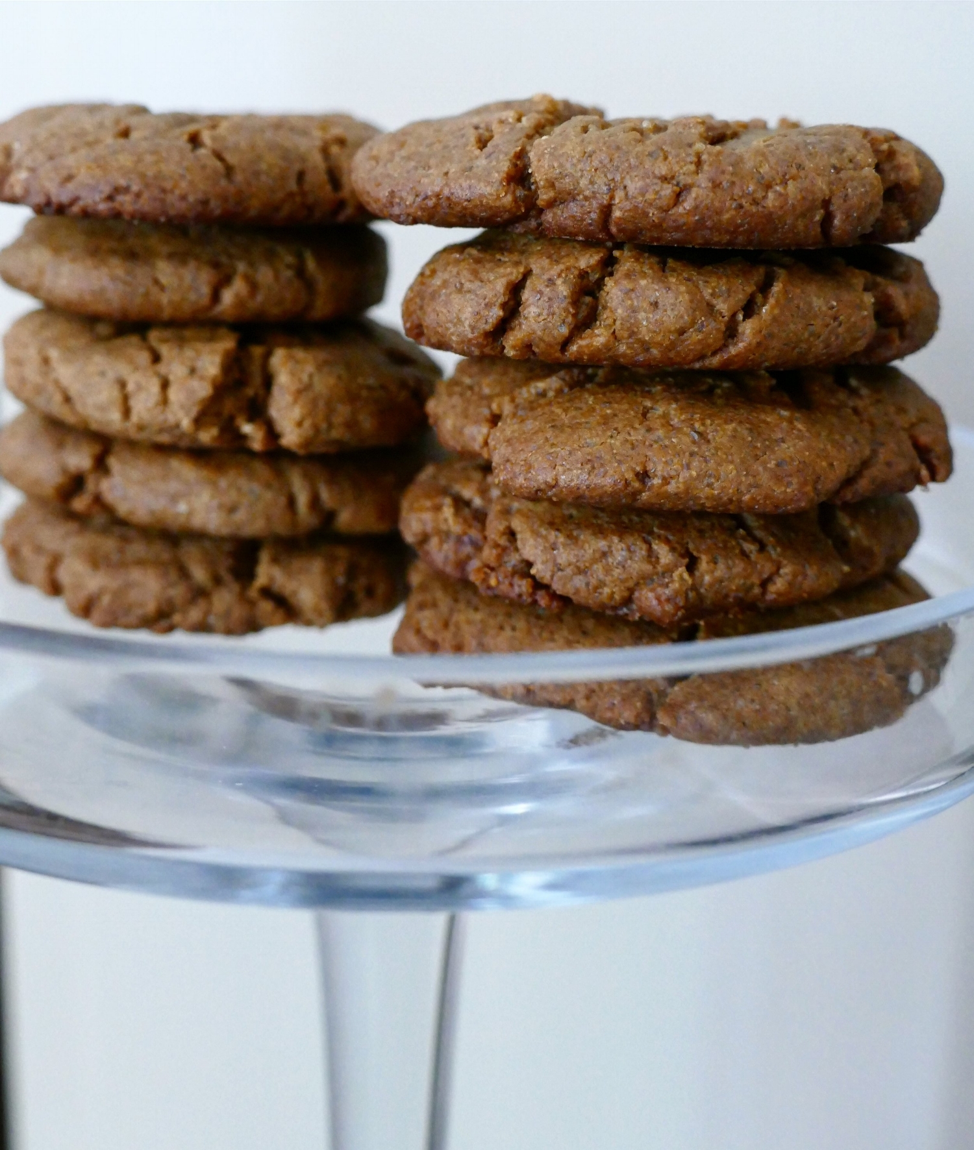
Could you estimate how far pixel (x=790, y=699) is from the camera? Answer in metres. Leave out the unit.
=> 0.226
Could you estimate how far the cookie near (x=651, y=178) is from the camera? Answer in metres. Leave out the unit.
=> 0.229
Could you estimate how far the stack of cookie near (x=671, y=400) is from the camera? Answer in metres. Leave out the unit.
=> 0.242
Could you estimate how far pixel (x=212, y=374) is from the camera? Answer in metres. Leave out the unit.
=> 0.273
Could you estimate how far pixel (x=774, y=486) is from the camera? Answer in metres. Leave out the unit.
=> 0.236
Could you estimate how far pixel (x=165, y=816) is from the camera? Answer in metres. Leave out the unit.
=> 0.221
